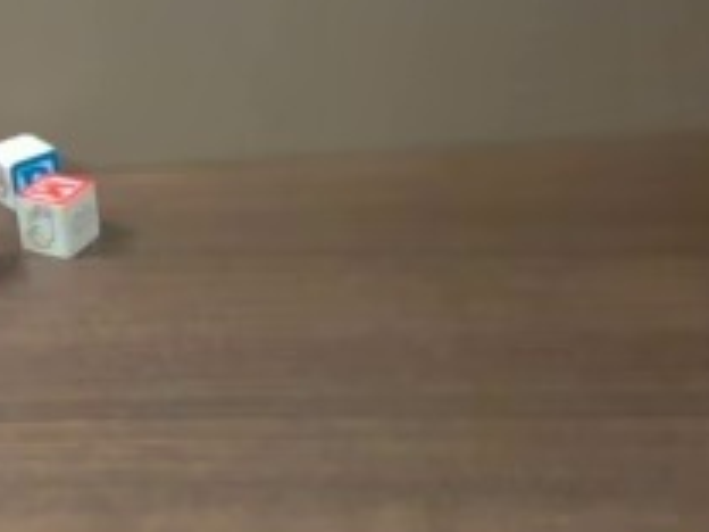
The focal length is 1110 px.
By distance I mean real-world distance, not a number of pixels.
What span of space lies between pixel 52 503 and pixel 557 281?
24.9 cm

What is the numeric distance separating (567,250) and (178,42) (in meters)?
0.225

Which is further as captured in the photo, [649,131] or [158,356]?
[649,131]

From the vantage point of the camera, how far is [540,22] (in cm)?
62.3

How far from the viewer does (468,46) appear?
0.624m

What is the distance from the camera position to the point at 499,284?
51.8 cm

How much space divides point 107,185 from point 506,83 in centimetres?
22.5

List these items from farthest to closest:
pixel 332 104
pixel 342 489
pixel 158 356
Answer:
pixel 332 104, pixel 158 356, pixel 342 489

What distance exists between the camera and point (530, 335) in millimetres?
483

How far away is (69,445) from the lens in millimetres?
410

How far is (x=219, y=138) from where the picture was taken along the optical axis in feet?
2.067

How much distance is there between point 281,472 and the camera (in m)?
0.402

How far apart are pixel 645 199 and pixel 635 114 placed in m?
0.083

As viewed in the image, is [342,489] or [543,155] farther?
[543,155]

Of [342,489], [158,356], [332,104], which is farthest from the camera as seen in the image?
[332,104]

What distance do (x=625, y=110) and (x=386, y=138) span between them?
12.9cm

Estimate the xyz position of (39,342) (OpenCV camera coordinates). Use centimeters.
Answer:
(-13.7, 3.4, 47.0)

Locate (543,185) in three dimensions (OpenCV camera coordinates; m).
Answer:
(0.092, -0.042, 0.606)

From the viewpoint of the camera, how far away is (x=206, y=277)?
1.708 ft

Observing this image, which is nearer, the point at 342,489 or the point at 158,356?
the point at 342,489

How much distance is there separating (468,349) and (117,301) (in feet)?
0.504

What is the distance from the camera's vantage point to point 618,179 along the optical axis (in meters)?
0.614

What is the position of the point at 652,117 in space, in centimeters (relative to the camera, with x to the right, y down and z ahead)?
(15.7, -8.3, 66.2)
